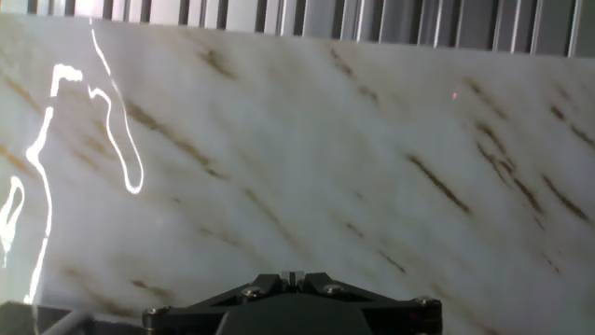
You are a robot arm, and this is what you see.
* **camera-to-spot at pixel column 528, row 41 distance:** 43.8 centimetres
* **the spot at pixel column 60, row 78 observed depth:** 44.6 centimetres
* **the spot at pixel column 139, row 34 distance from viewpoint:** 44.0 centimetres
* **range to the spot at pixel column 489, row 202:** 44.7 centimetres
